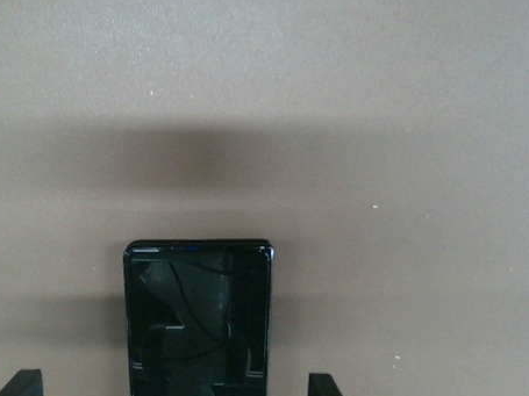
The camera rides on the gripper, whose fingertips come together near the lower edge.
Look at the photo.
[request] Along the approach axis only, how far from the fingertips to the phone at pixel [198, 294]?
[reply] 5.4 centimeters.
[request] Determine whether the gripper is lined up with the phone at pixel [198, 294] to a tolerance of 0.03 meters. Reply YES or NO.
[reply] YES.
